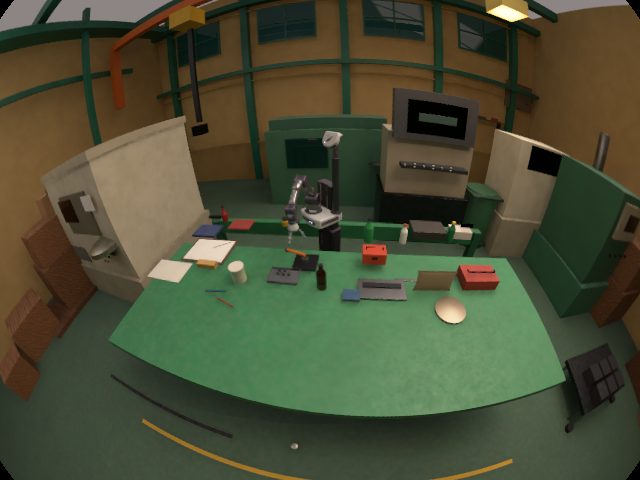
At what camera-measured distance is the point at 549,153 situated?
1947 mm

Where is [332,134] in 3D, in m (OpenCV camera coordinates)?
(0.085, -0.718, 1.485)

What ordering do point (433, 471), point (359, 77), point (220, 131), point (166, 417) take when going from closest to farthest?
point (433, 471), point (166, 417), point (359, 77), point (220, 131)

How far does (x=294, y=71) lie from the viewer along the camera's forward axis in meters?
4.394

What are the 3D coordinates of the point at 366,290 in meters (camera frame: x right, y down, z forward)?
(0.301, 0.327, 1.474)

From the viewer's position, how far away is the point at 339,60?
392.2cm

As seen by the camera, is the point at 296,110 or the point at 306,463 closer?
the point at 306,463

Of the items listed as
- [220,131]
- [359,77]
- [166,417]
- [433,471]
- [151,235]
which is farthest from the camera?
[220,131]

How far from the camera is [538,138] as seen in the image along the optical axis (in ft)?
12.000

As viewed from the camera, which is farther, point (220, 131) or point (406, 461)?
point (220, 131)

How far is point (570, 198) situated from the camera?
5.761ft

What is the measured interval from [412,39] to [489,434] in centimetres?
647.0

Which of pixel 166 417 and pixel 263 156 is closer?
pixel 166 417

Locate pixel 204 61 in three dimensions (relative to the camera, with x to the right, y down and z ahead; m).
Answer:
(-2.977, -4.601, 4.289)

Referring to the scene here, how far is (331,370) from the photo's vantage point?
1052 mm

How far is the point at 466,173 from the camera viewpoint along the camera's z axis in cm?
246.1

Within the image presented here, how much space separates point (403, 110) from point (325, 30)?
139.26 inches

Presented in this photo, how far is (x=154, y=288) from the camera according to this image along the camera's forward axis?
1.533 metres

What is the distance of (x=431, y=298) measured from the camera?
1.394 m

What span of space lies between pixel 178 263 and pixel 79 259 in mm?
2614

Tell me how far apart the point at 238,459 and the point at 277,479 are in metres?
0.335

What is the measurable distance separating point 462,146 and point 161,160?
383.3cm

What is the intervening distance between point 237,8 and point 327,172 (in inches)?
185.69
